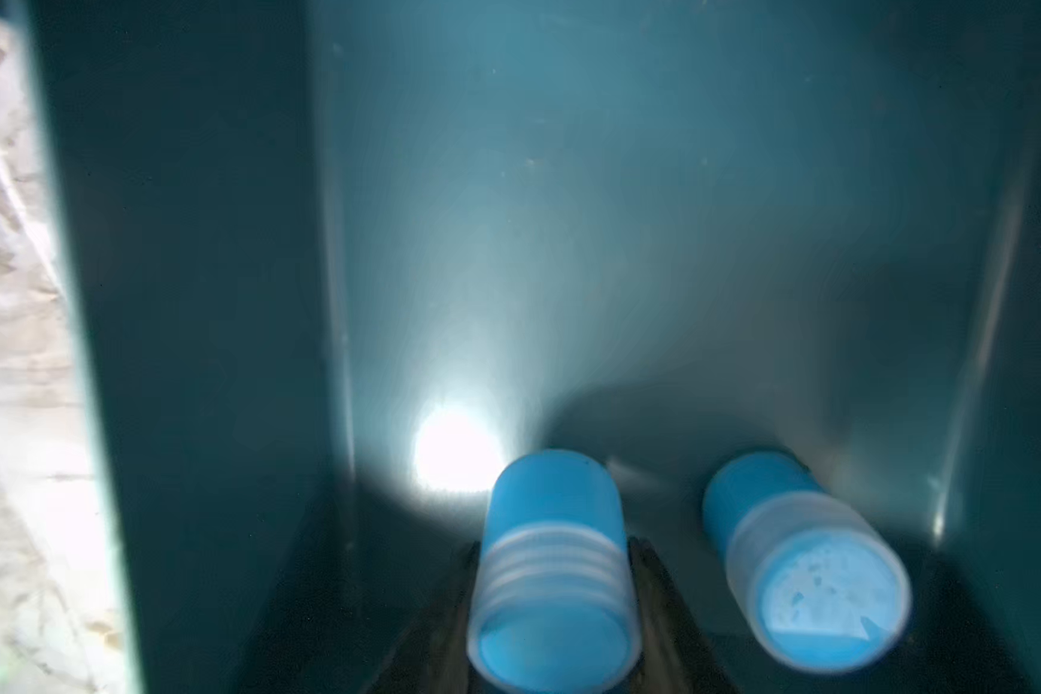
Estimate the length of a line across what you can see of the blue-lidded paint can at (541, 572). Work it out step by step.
Physical size ≈ 3.0 cm
Edges: (477, 572), (630, 572)
Apparent size = 630 - 477 = 153 px
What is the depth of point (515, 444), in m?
0.12
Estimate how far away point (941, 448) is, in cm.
10.9
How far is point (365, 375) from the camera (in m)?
0.12
